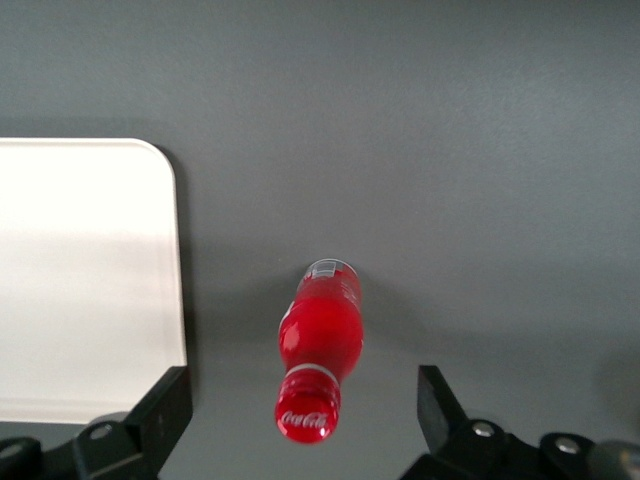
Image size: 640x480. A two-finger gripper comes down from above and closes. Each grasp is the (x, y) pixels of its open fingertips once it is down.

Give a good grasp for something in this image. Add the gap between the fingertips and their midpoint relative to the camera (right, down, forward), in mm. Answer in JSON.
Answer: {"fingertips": [[274, 337], [364, 405]], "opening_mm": 57, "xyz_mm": [-2, 65, 191]}

